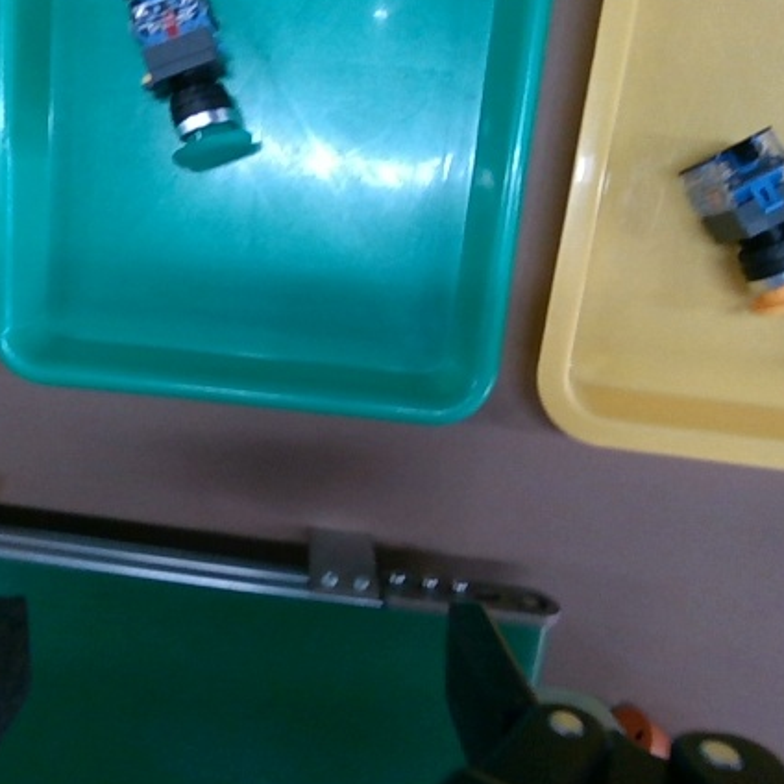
How far to go forward till I'm level with the green tray @ x=250, y=359?
About 21.4 cm.
